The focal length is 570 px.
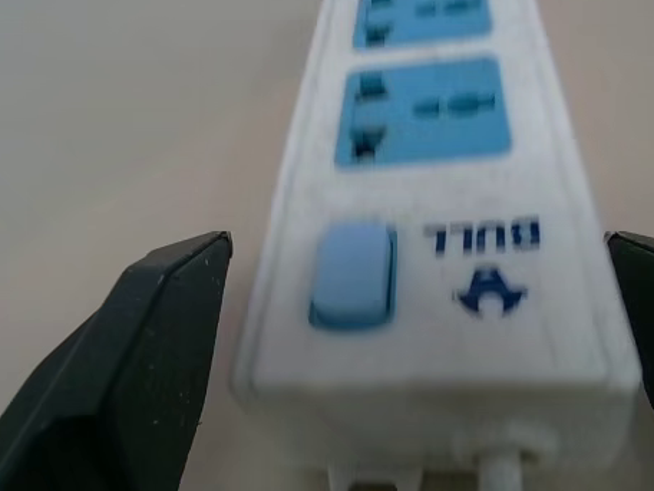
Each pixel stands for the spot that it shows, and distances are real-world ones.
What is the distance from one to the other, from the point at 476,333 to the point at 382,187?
0.032 m

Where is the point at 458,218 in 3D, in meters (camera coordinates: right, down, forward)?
(0.021, -0.004, 0.088)

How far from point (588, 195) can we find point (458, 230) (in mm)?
21

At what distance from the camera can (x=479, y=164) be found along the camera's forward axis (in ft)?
0.310

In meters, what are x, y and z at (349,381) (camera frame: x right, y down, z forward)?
(0.003, 0.017, 0.073)

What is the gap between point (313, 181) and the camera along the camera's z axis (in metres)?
0.100

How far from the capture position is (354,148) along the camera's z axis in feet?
0.349

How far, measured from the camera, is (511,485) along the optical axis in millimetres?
76

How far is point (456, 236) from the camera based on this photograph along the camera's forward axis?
8.5 centimetres

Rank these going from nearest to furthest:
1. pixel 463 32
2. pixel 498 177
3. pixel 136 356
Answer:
pixel 136 356
pixel 498 177
pixel 463 32

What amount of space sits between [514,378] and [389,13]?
9.5cm

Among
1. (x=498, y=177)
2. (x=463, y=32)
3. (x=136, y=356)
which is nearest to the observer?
(x=136, y=356)

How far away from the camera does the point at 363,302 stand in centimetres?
7.7

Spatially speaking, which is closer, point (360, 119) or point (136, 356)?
point (136, 356)

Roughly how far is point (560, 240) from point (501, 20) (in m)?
0.064

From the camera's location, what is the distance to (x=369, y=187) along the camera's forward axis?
3.80 inches

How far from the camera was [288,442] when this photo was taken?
3.32 inches

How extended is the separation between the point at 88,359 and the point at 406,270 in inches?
1.70

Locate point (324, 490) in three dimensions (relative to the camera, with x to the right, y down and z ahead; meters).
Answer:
(0.000, 0.043, 0.101)

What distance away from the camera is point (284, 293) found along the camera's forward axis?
0.269 feet

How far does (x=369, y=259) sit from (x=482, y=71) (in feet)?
0.175

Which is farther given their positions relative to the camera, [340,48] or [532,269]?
[340,48]

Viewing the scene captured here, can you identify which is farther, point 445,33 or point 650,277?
point 445,33
